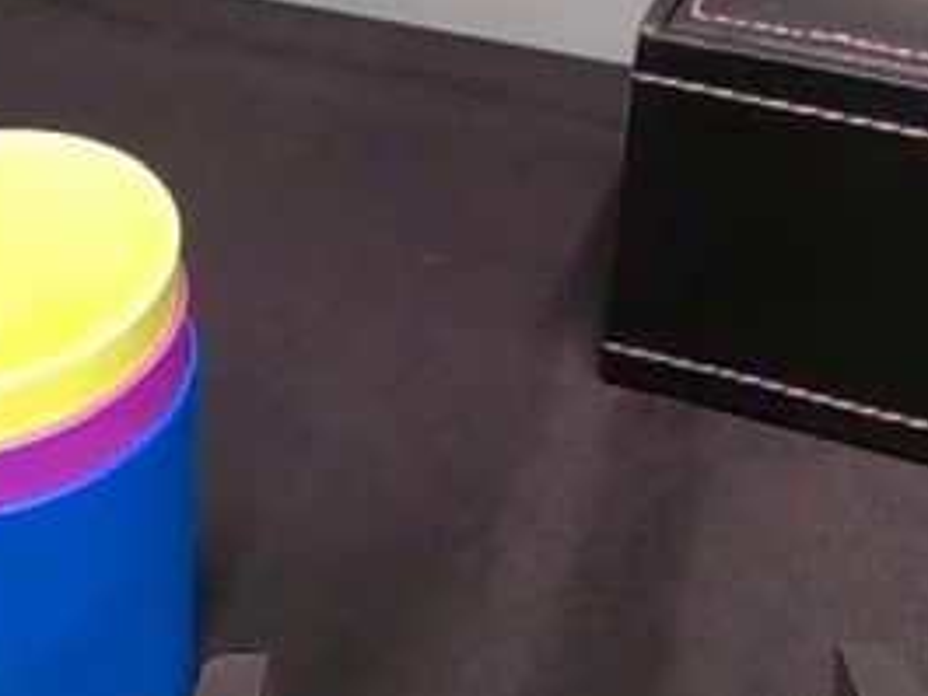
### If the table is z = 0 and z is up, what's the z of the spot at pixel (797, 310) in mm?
36 mm.

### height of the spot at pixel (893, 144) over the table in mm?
82 mm.

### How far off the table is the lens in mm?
227 mm.

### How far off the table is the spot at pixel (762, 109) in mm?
83 mm.

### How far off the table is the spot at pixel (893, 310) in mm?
42 mm.

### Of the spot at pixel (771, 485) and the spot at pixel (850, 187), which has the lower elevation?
The spot at pixel (771, 485).

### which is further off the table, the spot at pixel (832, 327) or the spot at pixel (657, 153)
The spot at pixel (657, 153).

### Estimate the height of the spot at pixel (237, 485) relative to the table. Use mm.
0 mm.

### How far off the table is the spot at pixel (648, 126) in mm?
74 mm.

